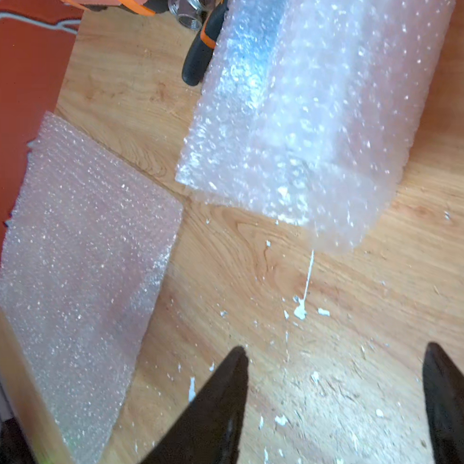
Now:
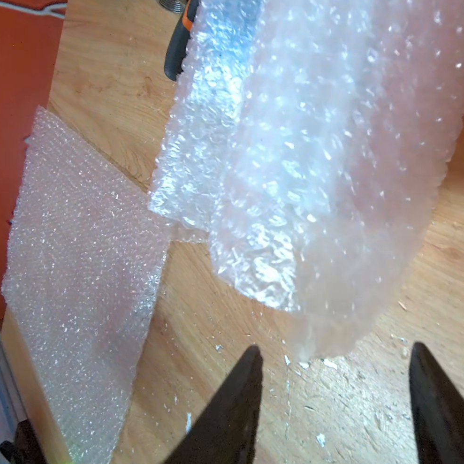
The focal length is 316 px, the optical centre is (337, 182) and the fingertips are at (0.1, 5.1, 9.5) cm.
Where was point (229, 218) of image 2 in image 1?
[258, 164]
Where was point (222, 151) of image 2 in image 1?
[242, 130]
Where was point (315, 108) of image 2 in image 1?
[323, 84]
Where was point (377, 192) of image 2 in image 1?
[365, 143]
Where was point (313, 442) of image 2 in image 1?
[308, 381]
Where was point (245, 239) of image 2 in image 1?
[270, 177]
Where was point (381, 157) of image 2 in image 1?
[367, 119]
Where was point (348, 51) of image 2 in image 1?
[346, 47]
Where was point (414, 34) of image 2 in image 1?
[389, 38]
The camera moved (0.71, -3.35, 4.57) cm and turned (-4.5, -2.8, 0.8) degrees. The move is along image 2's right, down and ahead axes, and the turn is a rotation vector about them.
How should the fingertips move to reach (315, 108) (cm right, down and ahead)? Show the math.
Same point in image 1: (323, 84)
Lens distortion: small, but non-square pixels can throw off triangulation
Depth ≈ 11.0 cm
Right of the camera ≈ -0.7 cm
Down from the camera ≈ -2.4 cm
Offset = (right, down, depth) - fingertips = (-0.7, -2.4, 11.0) - (0.1, 5.1, 9.5) = (-0.8, -7.5, 1.5) cm
Is that point where the fingertips would close? no
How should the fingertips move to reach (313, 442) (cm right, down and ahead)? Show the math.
Same point in image 1: (308, 381)
Lens distortion: small
Without the rotation = (308, 381) rotated by (4.5, 2.8, -0.8) degrees = (327, 348)
Disparity in y = 348 - 442 = -94 px
Pixels from centre = 348 - 182 = 166 px
Depth = (focal length * move down - pixels from centre * move ahead) / disparity = (316 * (-3.35) - 166 * 4.57) / (-94) = (-1058.6 - 758.62) / (-94) = -1817.22 / (-94) = 19.3 cm
Right of the camera ≈ -1.5 cm
Down from the camera ≈ 14.8 cm
Offset = (right, down, depth) - fingertips = (-1.5, 14.8, 19.3) - (0.1, 5.1, 9.5) = (-1.6, 9.7, 9.8) cm
Is that point where the fingertips would close? no
